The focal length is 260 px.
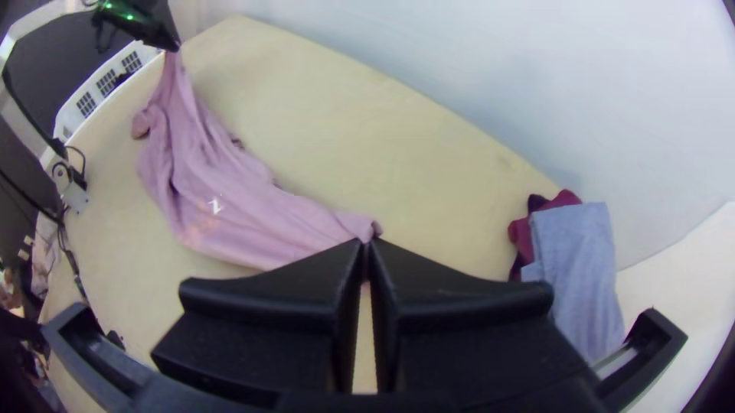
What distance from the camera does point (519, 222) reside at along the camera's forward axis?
342mm

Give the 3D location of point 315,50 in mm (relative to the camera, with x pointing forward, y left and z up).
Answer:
(570, 125, 297)

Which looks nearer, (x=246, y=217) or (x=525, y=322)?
(x=525, y=322)

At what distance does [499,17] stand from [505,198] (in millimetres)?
312

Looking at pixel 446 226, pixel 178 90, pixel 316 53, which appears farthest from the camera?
pixel 316 53

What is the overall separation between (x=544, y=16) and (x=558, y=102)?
0.542 ft

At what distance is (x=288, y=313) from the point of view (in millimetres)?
36

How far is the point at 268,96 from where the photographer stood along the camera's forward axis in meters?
0.475

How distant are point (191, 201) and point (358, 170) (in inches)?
10.27

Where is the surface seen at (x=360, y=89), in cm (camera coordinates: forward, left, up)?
(50.5, 1.4, 17.0)

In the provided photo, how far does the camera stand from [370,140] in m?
0.438

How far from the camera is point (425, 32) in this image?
1.487 ft

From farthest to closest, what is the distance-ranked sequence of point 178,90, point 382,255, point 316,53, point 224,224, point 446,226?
point 316,53 > point 178,90 > point 446,226 > point 224,224 > point 382,255

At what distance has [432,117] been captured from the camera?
48.2 cm

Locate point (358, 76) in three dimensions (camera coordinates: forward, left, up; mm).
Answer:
(528, 20, 209)

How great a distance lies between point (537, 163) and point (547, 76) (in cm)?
20.7

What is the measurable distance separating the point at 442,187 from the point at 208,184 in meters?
0.354

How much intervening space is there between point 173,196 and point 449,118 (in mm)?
505

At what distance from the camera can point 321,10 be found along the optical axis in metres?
0.543

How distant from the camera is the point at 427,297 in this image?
4.2cm

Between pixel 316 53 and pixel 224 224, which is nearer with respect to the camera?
pixel 224 224

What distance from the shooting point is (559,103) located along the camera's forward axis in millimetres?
380

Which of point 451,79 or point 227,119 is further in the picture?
point 451,79
